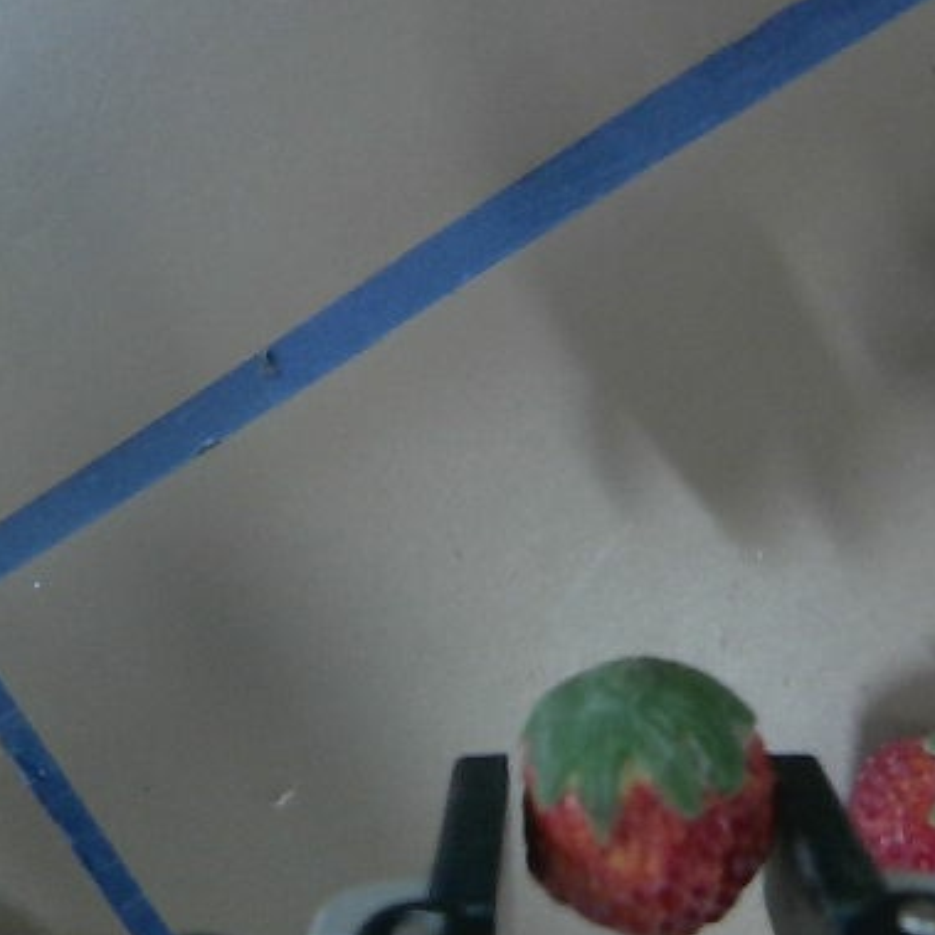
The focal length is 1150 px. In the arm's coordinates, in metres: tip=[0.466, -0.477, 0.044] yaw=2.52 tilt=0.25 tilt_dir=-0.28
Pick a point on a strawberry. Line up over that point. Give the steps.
Strawberry: at (645, 805)
Going straight down, the gripper lands at: (636, 825)
Error right in the image ≈ 0.006 m
Error up in the image ≈ 0.016 m
Image right, in the arm's axes = (cos(yaw), sin(yaw)) = (cos(2.52), sin(2.52)) = (-0.813, 0.582)
Image up, in the arm's axes = (-sin(yaw), cos(yaw)) = (-0.582, -0.813)
Move = error right × image right + error up × image up = 0.006 × (-0.813, 0.582) + 0.016 × (-0.582, -0.813) = (-0.014, -0.010) m
Target = tip + move = (0.466, -0.477) + (-0.014, -0.010) = (0.452, -0.487) m
Length of the move = √((-0.014)² + (-0.010)²) = 0.017 m
Lined up before the move (within 0.02 m)? 0.017 < 0.02, so yes
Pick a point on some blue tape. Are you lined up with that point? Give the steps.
Blue tape: at (571, 191)
Going straight down, the gripper lands at: (636, 825)
Error right in the image ≈ -0.017 m
Error up in the image ≈ 0.087 m
Image right, in the arm's axes = (cos(yaw), sin(yaw)) = (cos(2.52), sin(2.52)) = (-0.813, 0.582)
Image up, in the arm's axes = (-sin(yaw), cos(yaw)) = (-0.582, -0.813)
Move = error right × image right + error up × image up = -0.017 × (-0.813, 0.582) + 0.087 × (-0.582, -0.813) = (-0.037, -0.081) m
Target = tip + move = (0.466, -0.477) + (-0.037, -0.081) = (0.429, -0.558) m
Length of the move = √((-0.037)² + (-0.081)²) = 0.089 m
Lined up (within 0.02 m)? 0.089 ≥ 0.02, so no
